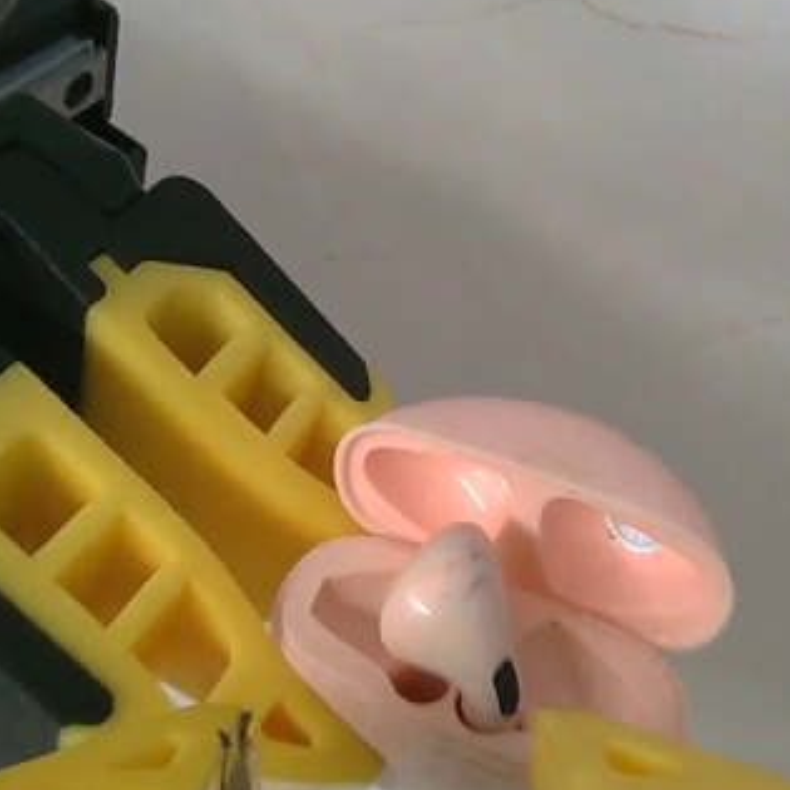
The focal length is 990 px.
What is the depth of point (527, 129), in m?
0.32
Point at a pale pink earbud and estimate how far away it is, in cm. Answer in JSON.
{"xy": [445, 613], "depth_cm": 10.3}
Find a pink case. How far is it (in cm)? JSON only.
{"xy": [618, 578], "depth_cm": 11.0}
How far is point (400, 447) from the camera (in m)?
0.12
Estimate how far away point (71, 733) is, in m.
0.10
